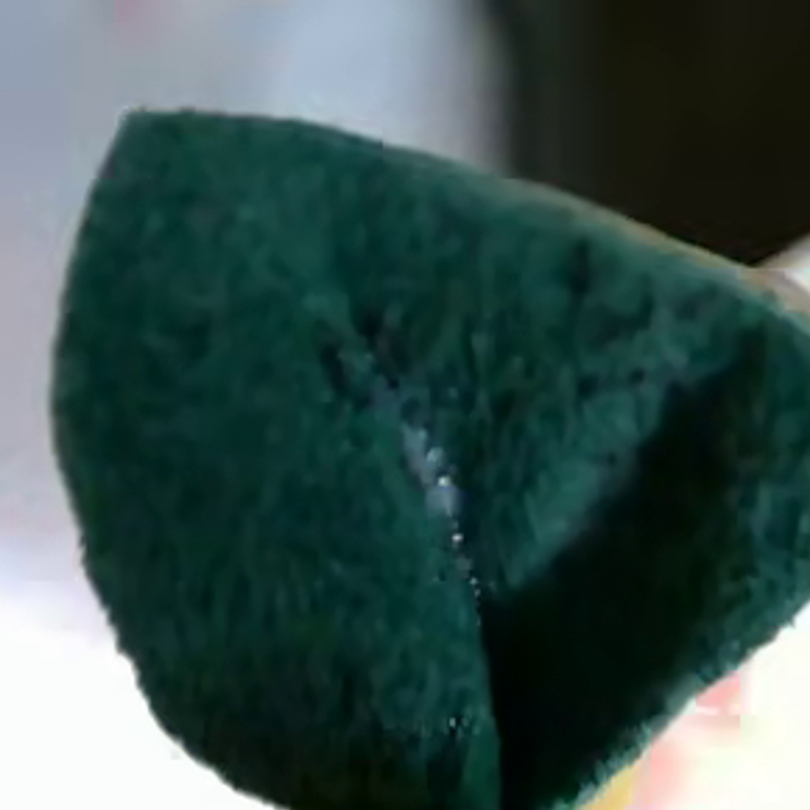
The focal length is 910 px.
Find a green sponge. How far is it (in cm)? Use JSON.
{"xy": [481, 465], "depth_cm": 8.5}
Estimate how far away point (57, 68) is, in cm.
14.5
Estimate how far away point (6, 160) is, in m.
0.145
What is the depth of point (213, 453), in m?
0.082
